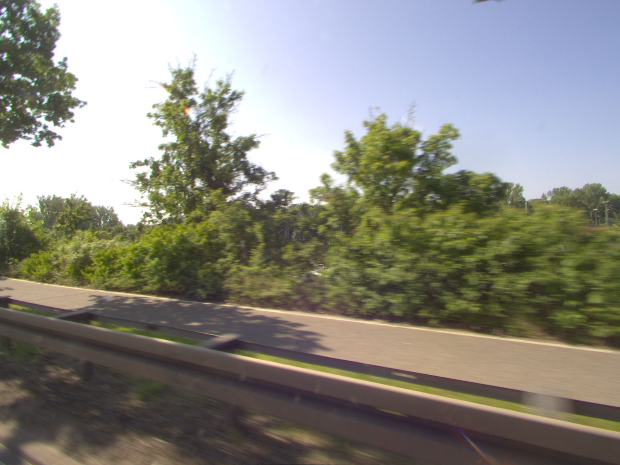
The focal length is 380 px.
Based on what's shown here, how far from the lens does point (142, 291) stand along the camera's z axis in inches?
362

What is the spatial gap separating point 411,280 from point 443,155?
4.78 meters

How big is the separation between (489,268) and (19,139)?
10.7 m

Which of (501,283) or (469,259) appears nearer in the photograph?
(501,283)

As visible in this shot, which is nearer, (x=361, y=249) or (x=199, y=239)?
(x=361, y=249)

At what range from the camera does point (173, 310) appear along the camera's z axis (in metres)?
7.09

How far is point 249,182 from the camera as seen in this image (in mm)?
11240

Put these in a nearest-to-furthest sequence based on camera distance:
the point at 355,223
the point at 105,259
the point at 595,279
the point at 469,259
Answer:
the point at 595,279 → the point at 469,259 → the point at 355,223 → the point at 105,259

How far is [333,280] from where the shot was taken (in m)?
6.64

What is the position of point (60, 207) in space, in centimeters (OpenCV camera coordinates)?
(-1498, -144, 2247)

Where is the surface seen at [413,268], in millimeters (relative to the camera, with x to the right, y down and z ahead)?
(1600, 532, 5926)

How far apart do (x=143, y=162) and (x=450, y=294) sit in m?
16.4

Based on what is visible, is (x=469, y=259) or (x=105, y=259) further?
(x=105, y=259)

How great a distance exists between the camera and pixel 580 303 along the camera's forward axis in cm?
481

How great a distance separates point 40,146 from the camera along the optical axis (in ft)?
29.1

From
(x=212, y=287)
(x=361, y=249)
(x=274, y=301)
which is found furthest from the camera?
(x=212, y=287)

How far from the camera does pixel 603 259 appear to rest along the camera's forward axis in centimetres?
489

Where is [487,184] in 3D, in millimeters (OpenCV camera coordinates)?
(3667, -949, 7980)

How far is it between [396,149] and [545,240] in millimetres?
3657

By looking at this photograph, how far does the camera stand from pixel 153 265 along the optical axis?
29.7 ft

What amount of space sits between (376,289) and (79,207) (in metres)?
20.9

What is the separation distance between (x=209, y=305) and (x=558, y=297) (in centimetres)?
565

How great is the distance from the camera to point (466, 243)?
5673 mm
